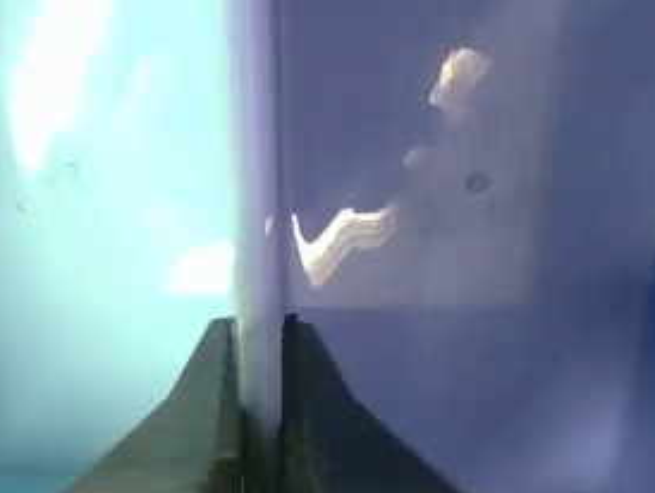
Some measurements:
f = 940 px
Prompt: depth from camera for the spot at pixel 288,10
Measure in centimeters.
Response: 15.7

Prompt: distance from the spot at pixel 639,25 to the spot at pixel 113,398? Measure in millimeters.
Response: 128

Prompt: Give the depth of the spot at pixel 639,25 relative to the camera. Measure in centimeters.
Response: 16.0

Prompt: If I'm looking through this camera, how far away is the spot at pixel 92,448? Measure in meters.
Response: 0.209

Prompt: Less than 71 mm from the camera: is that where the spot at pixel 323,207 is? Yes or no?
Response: No.

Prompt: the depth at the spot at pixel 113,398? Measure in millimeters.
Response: 201

